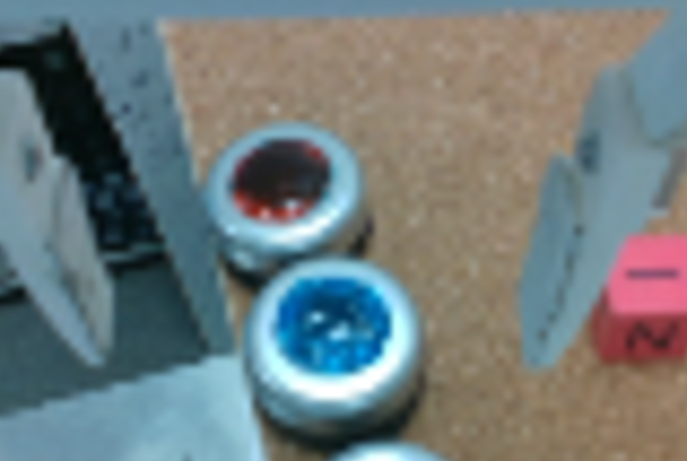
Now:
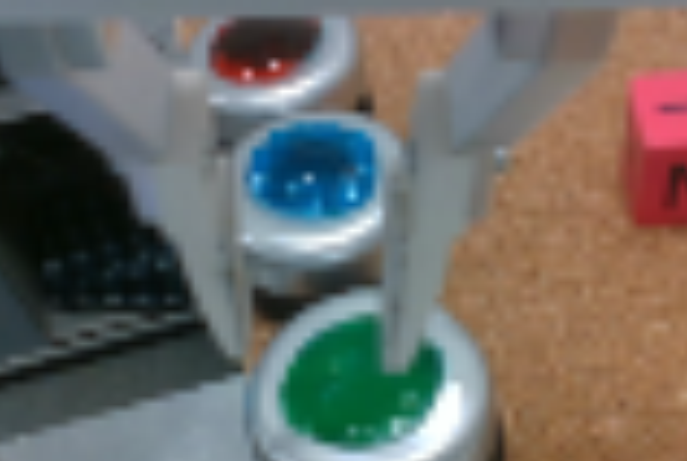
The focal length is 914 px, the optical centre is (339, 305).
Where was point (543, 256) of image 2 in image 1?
[523, 384]
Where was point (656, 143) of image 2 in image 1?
[624, 309]
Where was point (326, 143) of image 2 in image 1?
[344, 296]
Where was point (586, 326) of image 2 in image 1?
[560, 454]
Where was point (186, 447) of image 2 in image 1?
[159, 431]
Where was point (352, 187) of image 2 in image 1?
[364, 344]
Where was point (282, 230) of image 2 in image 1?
[310, 382]
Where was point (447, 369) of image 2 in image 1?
out of view
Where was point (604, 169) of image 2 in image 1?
hidden
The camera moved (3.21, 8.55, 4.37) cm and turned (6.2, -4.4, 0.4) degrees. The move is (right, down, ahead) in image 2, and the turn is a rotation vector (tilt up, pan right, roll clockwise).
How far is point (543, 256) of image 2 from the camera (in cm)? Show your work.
Match in image 1: (523, 384)
Lens distortion: small
With the camera's turn undone = (523, 384) rotated by (-6.2, 4.4, -0.4) degrees = (602, 486)
Shift in y = 486 - 256 = 230 px
Pixels from centre = 486 - 305 = 181 px
Depth = (focal length * move down - pixels from centre * move ahead) / shift = (914 * 8.55 - 181 * 4.37) / 230 = (7814.7 - 790.97) / 230 = 7023.73 / 230 = 30.5 cm
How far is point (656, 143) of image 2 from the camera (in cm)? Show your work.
Match in image 1: (624, 309)
Lens distortion: small
With the camera's turn undone = (624, 309) rotated by (-6.2, 4.4, -0.4) degrees = (706, 408)
Shift in y = 408 - 143 = 265 px
Pixels from centre = 408 - 305 = 103 px
Depth = (focal length * move down - pixels from centre * move ahead) / shift = (914 * 8.55 - 103 * 4.37) / 265 = (7814.7 - 450.11) / 265 = 7364.59 / 265 = 27.8 cm
